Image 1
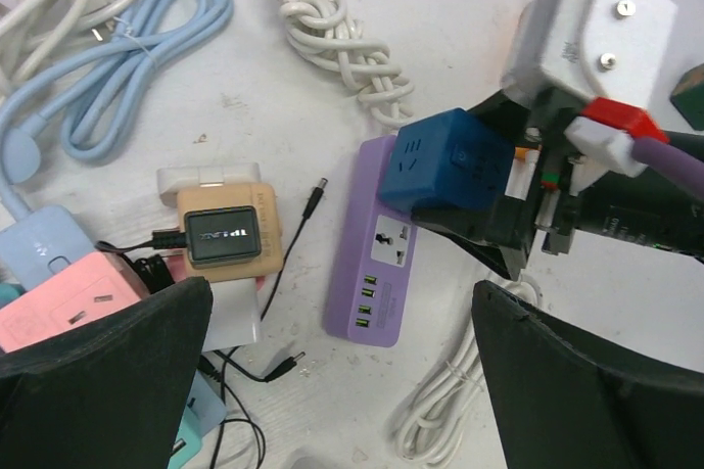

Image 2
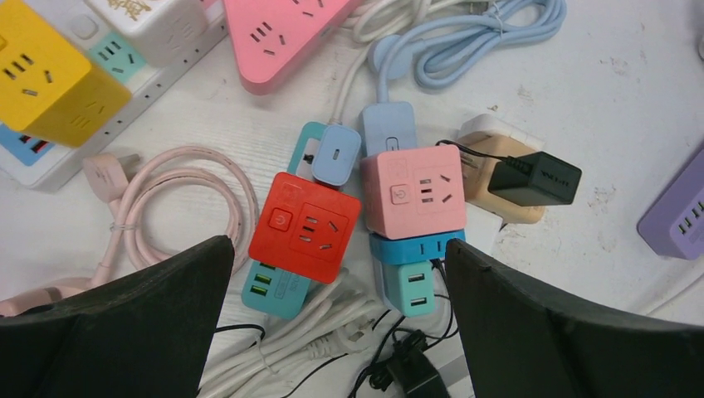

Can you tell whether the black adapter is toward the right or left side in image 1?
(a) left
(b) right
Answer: a
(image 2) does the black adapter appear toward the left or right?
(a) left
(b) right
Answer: b
